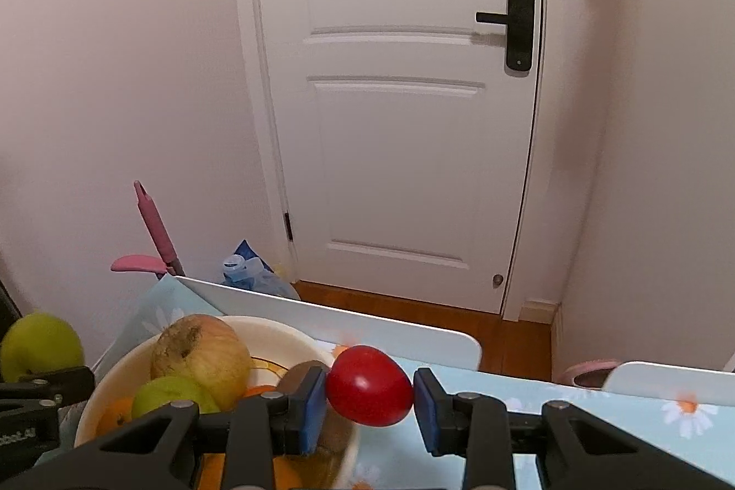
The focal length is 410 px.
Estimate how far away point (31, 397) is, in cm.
12.2
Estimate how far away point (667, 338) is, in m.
0.472
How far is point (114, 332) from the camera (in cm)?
79.5
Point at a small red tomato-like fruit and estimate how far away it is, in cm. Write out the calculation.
Position in the image: (368, 389)
Endpoints: (354, 421), (387, 355)
Size in the image = sqrt((387 - 354)^2 + (421 - 355)^2) = 74 px
Real size ≈ 2.6 cm
Depth = focal length * real size / size in the image = 410 * 2.6 / 74 = 14.4 cm
